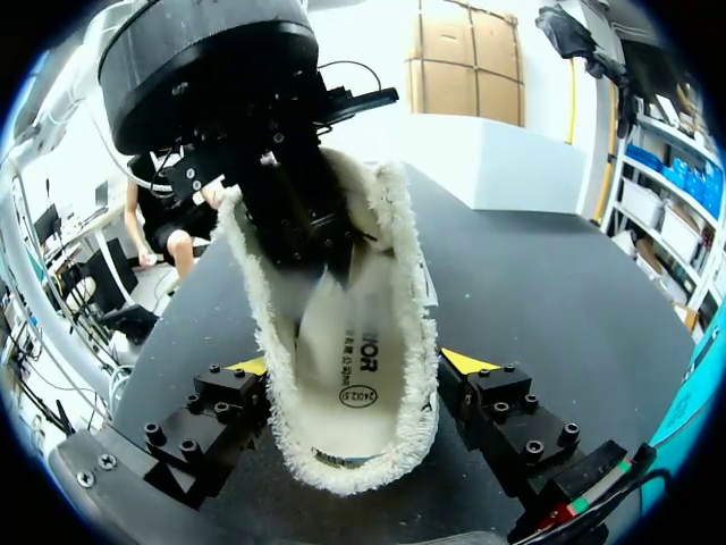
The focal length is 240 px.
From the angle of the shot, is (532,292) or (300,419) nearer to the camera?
(300,419)

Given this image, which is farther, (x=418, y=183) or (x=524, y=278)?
(x=418, y=183)

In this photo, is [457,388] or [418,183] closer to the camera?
[457,388]

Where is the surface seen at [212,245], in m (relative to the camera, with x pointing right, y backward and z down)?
(-0.202, -0.271, -0.032)

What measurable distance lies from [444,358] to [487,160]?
0.31 m

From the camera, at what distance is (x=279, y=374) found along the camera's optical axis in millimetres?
82

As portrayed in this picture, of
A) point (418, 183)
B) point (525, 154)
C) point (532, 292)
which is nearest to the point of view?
point (532, 292)

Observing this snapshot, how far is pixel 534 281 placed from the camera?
19.3cm

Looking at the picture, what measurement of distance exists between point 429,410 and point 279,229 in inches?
4.11

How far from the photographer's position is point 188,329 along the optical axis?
0.15 m

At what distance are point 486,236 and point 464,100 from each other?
4.327ft

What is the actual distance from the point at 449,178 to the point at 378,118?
1087 millimetres

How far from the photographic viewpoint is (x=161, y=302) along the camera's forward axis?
1.17 m

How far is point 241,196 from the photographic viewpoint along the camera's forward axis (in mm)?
107

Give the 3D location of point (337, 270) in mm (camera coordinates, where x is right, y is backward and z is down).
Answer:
(-15, -131, 1)

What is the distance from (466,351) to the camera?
0.14 metres

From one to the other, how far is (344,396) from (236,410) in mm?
48

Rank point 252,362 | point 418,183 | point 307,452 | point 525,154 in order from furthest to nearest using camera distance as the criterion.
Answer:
point 418,183, point 525,154, point 252,362, point 307,452

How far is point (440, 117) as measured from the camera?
1.209 feet

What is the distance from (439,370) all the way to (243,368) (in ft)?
0.27

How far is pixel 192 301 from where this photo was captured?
184 mm

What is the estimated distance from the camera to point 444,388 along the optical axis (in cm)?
9.1

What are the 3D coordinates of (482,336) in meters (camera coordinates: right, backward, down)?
(0.082, -0.149, 0.047)
